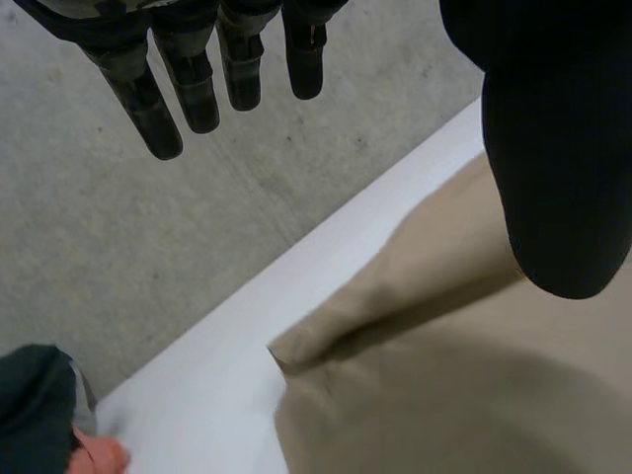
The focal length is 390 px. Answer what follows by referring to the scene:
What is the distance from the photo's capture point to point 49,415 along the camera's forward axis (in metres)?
0.334

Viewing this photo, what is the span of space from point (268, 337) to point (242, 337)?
0.058 metres

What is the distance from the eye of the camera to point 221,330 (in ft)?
1.714

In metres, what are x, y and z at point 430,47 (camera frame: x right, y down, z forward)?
(0.223, -0.379, 0.759)

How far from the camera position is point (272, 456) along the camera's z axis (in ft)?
0.839

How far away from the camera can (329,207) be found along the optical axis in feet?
2.296

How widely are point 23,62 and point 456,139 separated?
0.639m

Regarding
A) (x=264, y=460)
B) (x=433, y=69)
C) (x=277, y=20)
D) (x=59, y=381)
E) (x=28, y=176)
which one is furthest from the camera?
(x=433, y=69)

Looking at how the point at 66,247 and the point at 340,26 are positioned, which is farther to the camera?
the point at 340,26

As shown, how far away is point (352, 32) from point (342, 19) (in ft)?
0.090

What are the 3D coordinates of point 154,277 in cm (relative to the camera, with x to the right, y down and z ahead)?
(-25.1, 5.8, 59.8)

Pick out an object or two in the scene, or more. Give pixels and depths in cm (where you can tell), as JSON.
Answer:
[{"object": "wall", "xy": [148, 248], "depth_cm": 59.2}, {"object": "khaki garment", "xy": [465, 395]}, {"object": "bare counter", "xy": [228, 365], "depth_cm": 41.3}]

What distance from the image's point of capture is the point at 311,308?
0.411 m

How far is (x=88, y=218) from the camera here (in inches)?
22.01

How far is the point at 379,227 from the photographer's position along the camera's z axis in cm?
49.5

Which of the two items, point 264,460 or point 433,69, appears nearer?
point 264,460

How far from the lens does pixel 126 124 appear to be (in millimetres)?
570

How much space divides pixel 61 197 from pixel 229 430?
43.1 cm
